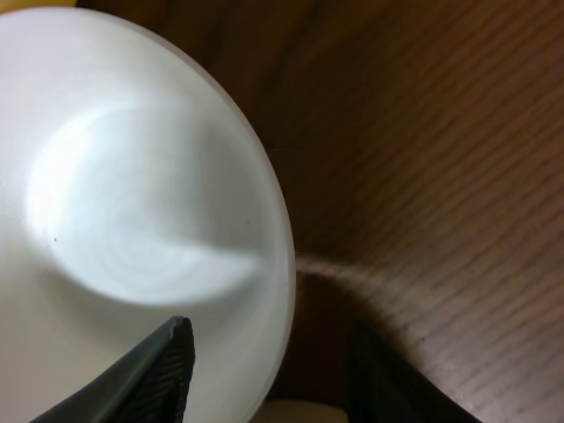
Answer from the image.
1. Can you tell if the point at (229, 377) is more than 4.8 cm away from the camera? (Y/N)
Y
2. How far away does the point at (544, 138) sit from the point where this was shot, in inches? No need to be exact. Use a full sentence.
The camera is separated from the point at (544, 138) by 4 in.
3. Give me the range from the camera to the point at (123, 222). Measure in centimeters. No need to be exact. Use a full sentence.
The camera is separated from the point at (123, 222) by 14 cm.
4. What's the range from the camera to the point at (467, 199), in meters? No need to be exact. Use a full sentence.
The range from the camera to the point at (467, 199) is 0.12 m.
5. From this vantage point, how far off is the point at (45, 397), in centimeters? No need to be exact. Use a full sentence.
The depth of the point at (45, 397) is 12 cm.
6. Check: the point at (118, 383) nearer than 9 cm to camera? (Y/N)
Y
